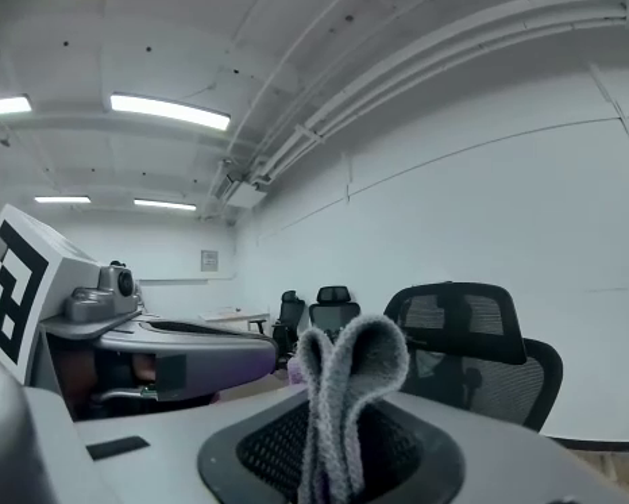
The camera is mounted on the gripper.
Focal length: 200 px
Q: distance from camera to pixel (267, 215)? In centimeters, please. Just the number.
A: 379.9
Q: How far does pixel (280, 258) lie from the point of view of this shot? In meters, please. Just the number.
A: 3.237
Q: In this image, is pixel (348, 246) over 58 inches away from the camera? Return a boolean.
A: True
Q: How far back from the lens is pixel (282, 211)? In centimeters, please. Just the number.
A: 334.6
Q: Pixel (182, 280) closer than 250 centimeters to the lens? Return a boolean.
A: False
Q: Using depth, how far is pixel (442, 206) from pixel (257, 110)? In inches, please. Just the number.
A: 99.7
